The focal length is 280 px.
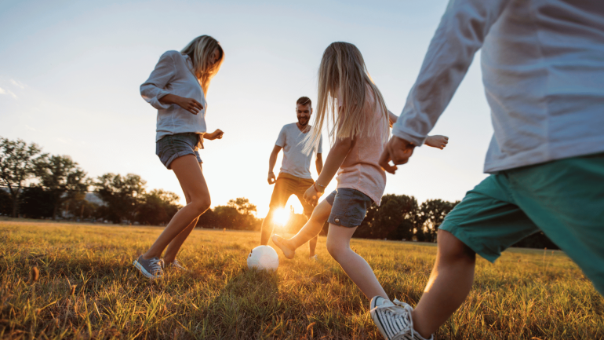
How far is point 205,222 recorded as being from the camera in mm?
57938

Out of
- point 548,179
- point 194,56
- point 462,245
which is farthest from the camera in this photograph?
point 194,56

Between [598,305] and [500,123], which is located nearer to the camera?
[500,123]

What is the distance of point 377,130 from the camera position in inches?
87.2

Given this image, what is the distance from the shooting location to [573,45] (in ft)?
2.95

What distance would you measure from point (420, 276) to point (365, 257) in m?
1.87

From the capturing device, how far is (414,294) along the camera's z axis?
8.91 feet

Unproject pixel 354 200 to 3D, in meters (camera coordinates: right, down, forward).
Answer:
(0.40, 0.23, 2.10)

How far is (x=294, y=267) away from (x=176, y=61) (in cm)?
299

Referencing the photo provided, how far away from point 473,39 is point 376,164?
127 cm

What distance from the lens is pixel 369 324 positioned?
1909mm

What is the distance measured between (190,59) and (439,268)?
325cm

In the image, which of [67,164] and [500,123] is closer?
[500,123]

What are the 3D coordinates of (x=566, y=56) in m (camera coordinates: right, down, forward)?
(0.86, -0.37, 0.90)

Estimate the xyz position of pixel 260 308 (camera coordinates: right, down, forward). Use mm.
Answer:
(-311, 1022, 2062)

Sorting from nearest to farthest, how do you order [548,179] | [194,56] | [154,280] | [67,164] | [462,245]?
[548,179] → [462,245] → [154,280] → [194,56] → [67,164]

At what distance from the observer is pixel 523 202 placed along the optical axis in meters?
1.03

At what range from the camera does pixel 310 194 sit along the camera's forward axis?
7.70ft

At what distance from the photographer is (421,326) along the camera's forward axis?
147cm

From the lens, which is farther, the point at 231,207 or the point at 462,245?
the point at 231,207

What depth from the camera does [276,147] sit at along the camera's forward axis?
5.13 meters

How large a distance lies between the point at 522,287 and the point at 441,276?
2.95 metres

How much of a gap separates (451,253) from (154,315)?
1757 mm
